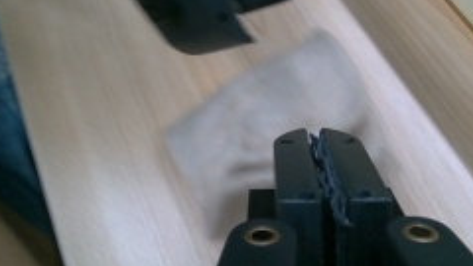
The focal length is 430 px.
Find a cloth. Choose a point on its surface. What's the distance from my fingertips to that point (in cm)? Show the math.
Where the fingertips would meet: pixel (310, 166), depth: about 11.2 cm
Cloth: pixel (300, 91), depth: about 19.6 cm
Forward = object depth - fingertip depth = 19.6 - 11.2 = 8.4 cm
Right of the fingertips: about 0.2 cm
Down from the fingertips: about -2.8 cm
Straight-line distance = sqrt(forward^2 + right^2 + down^2) = sqrt(8.4^2 + 0.2^2 + (-2.8)^2) = 8.9 cm
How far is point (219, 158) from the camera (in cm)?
19.0
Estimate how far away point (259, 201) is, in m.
0.076
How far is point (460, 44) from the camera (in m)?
0.202
